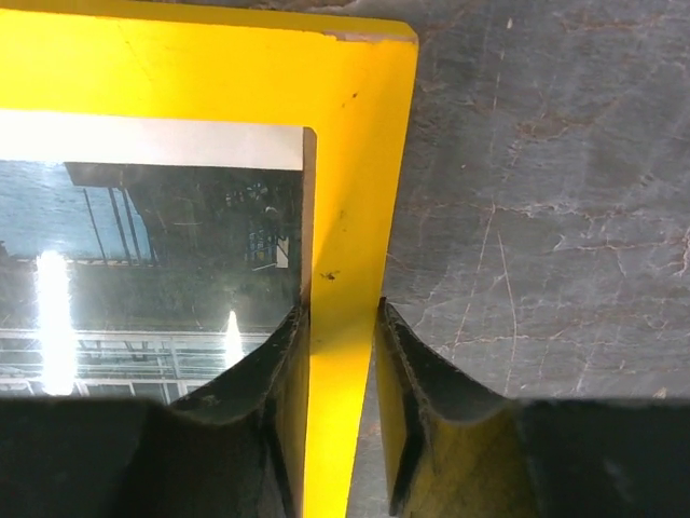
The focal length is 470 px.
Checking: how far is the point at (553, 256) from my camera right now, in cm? 15.4 cm
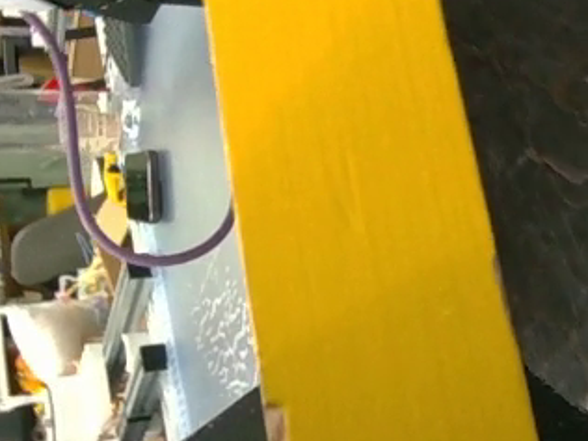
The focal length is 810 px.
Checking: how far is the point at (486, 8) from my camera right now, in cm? 30.8 cm
